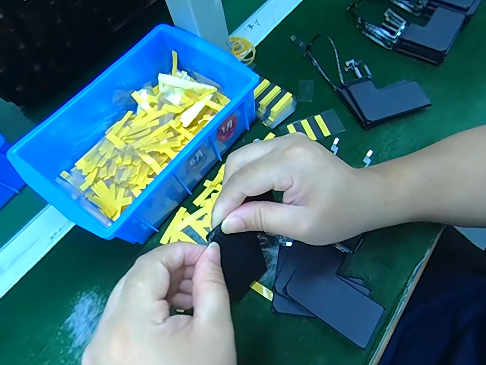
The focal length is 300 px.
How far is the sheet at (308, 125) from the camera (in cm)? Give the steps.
Edge pixels: (277, 135), (337, 115)
True size ≈ 7.1 cm
Size in the image = √((337 - 277)² + (135 - 115)²) = 63 px
Distance from the camera = focal length × true size / size in the image = 300 × 7.1 / 63 = 33.8 cm
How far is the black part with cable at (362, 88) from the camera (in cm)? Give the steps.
Edge pixels: (290, 37), (430, 104)
True size ≈ 18.7 cm
Size in the image = √((430 - 290)² + (104 - 37)²) = 155 px
Distance from the camera = focal length × true size / size in the image = 300 × 18.7 / 155 = 36.2 cm
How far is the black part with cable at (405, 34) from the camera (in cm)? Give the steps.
Edge pixels: (348, 7), (453, 42)
True size ≈ 14.4 cm
Size in the image = √((453 - 348)² + (42 - 7)²) = 111 px
Distance from the camera = focal length × true size / size in the image = 300 × 14.4 / 111 = 38.9 cm
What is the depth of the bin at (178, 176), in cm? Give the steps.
Edge pixels: (216, 46), (60, 213)
True size ≈ 22.9 cm
Size in the image = √((216 - 60)² + (213 - 46)²) = 229 px
Distance from the camera = focal length × true size / size in the image = 300 × 22.9 / 229 = 30.0 cm
